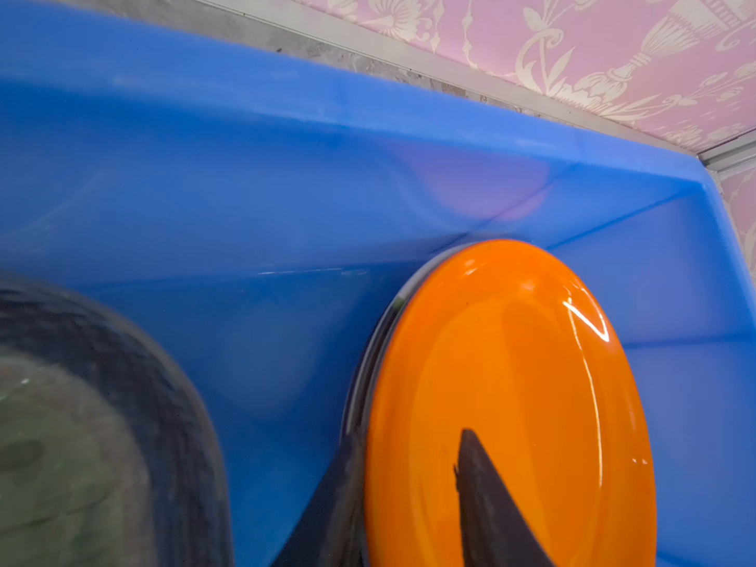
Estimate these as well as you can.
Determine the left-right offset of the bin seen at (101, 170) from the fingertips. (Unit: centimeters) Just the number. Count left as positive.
5.3
